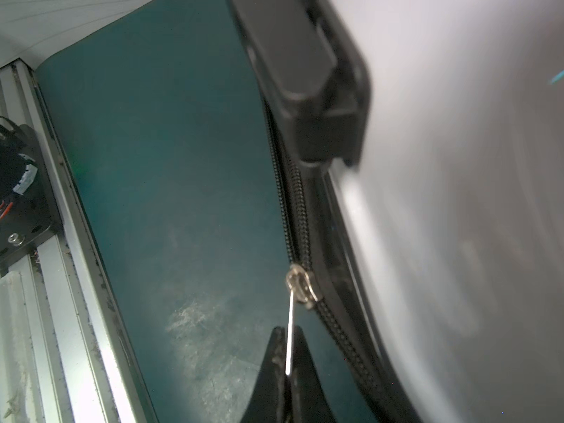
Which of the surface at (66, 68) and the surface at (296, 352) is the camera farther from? The surface at (66, 68), by depth.
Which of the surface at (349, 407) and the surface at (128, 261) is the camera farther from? The surface at (128, 261), by depth.
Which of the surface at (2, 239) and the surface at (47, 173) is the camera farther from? The surface at (47, 173), by depth.
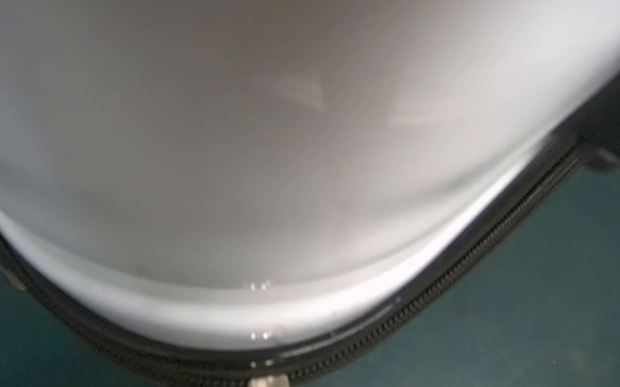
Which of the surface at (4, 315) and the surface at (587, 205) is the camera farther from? The surface at (587, 205), by depth.
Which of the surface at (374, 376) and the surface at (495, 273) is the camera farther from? The surface at (495, 273), by depth.
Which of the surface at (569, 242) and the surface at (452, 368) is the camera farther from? The surface at (569, 242), by depth.
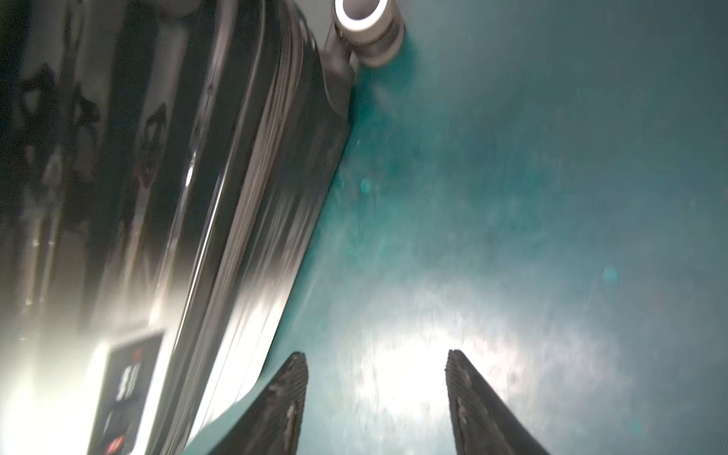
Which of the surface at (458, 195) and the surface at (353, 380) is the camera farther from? The surface at (353, 380), by depth.
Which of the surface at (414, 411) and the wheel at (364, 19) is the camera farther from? The surface at (414, 411), by depth.
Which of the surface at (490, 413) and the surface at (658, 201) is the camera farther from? The surface at (658, 201), by depth.
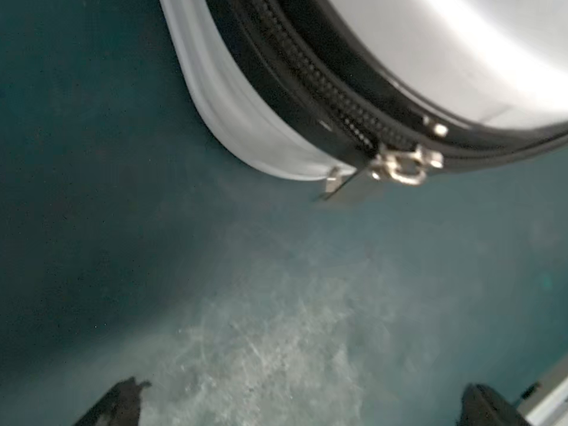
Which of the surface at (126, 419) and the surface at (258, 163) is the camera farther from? The surface at (258, 163), by depth.
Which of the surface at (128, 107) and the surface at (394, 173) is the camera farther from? The surface at (128, 107), by depth.
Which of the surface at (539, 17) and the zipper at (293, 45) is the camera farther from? The zipper at (293, 45), by depth.
